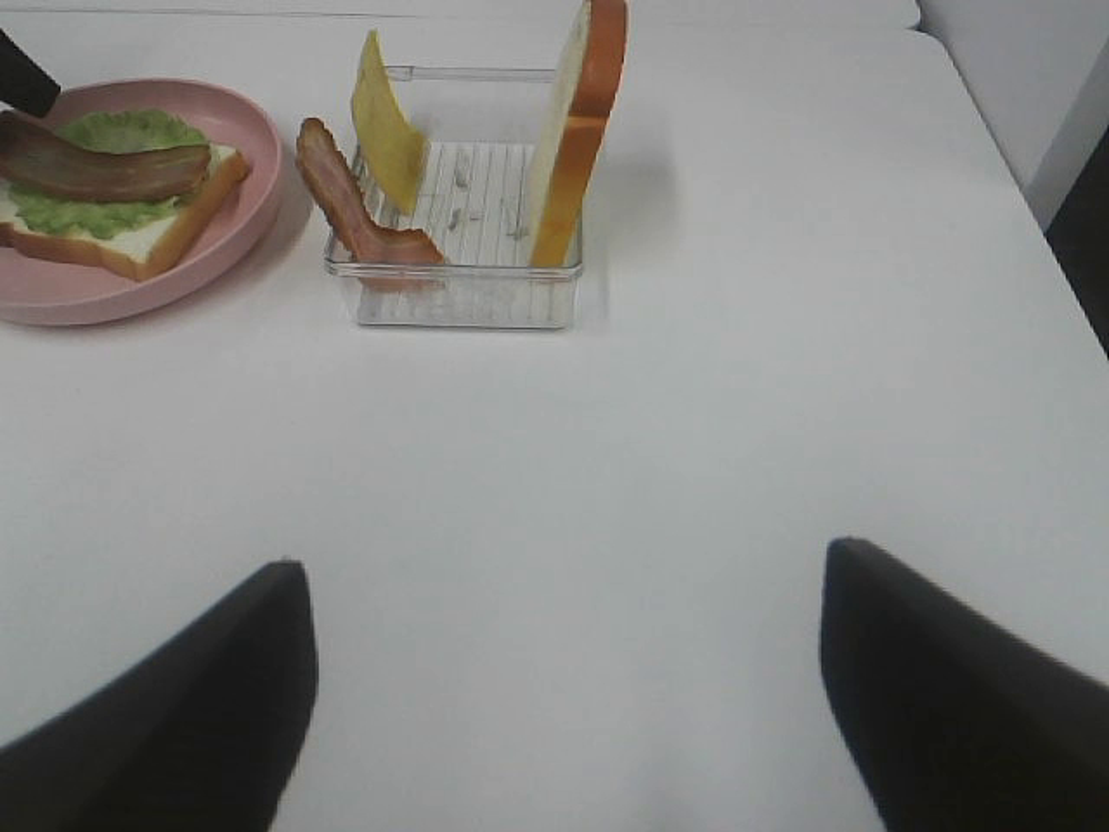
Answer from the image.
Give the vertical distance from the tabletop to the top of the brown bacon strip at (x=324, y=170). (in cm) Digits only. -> 9.2
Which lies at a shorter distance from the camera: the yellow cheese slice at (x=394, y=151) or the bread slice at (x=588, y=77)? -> bread slice
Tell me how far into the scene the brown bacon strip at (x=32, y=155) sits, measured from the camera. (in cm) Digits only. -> 51.3
